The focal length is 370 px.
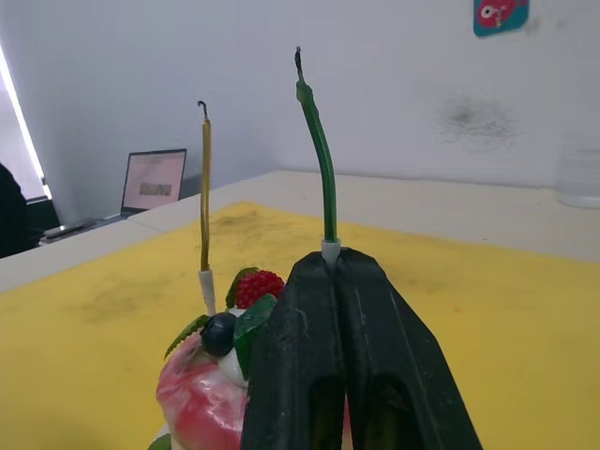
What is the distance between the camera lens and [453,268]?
1.034 ft

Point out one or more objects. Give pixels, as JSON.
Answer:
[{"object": "green candle", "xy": [319, 154]}, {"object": "yellow candle", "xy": [204, 192]}]

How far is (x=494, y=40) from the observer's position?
533 mm

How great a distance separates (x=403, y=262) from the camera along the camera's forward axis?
33.7 cm

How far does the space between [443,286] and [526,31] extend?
0.433m

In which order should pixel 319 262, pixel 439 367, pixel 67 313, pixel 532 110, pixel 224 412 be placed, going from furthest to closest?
pixel 532 110 > pixel 67 313 > pixel 224 412 > pixel 319 262 > pixel 439 367

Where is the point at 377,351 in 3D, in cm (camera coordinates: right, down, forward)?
(1.3, 2.1, 6.0)

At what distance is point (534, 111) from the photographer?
0.526 metres

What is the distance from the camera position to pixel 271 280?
13.8 centimetres

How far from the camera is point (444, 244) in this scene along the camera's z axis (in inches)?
14.30

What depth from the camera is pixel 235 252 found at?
0.406 m

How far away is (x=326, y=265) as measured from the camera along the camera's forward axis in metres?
0.086

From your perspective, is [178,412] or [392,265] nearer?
[178,412]

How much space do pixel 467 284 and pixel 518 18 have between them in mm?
436

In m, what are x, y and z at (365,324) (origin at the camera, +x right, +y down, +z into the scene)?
(0.012, 0.018, 0.065)

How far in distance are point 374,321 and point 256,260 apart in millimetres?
319

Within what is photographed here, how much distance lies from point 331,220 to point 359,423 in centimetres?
4.8

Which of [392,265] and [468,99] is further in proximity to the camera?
[468,99]
